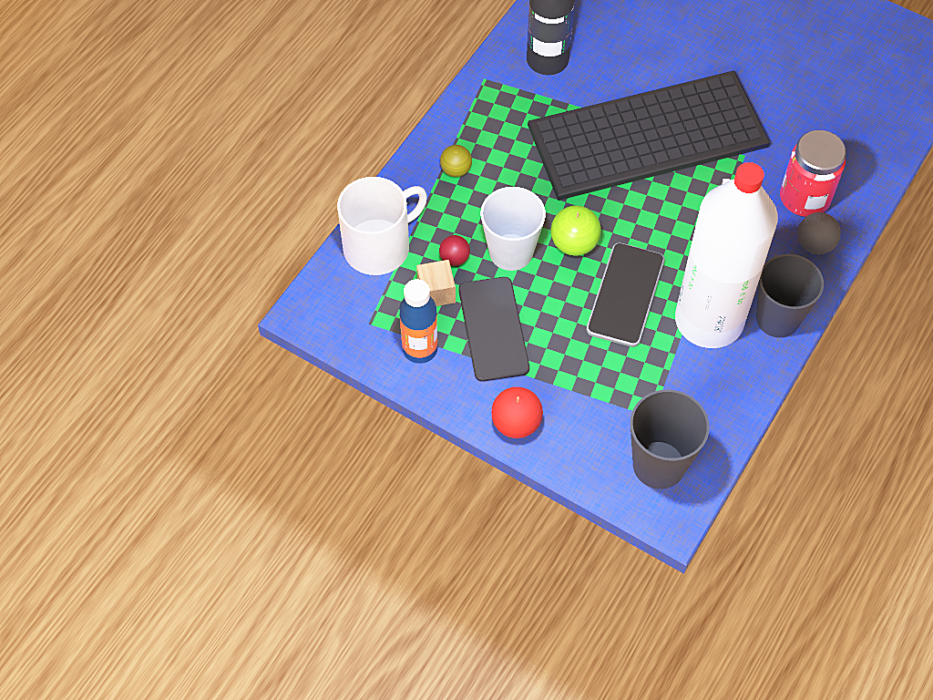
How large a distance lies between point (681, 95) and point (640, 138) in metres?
0.094

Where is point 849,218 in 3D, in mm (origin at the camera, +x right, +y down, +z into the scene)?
(505, -173, 1971)

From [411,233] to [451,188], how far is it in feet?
0.293

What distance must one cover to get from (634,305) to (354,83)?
1352 mm

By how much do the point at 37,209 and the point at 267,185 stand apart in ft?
1.472

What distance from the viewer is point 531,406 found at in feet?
5.832

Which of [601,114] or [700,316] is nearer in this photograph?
[700,316]

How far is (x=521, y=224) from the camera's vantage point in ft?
6.349

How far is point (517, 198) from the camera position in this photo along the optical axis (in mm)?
1899

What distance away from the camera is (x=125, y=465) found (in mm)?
2658

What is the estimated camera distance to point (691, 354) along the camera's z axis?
6.143 feet

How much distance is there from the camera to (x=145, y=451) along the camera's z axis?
2.671 meters

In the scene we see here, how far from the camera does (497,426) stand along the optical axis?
178.8cm

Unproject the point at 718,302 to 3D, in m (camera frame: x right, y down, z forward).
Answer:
(0.300, -0.057, 1.779)

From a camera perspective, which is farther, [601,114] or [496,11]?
[496,11]

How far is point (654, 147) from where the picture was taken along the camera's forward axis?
6.583ft

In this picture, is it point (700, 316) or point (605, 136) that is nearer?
point (700, 316)
